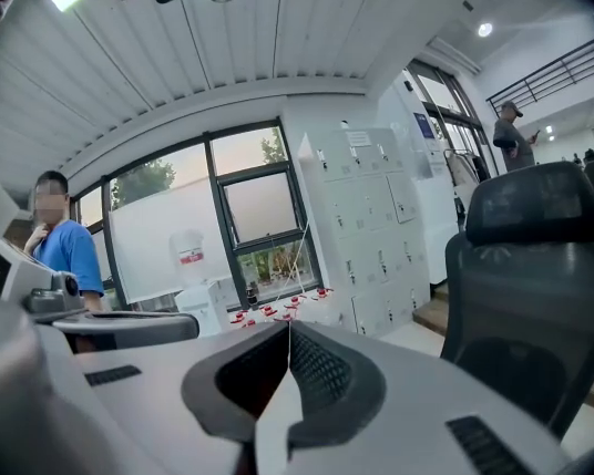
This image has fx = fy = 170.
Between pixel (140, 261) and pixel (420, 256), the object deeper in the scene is pixel (140, 261).
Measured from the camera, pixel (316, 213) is 5.0 feet away.
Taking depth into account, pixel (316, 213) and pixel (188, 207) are 4.8 feet apart.
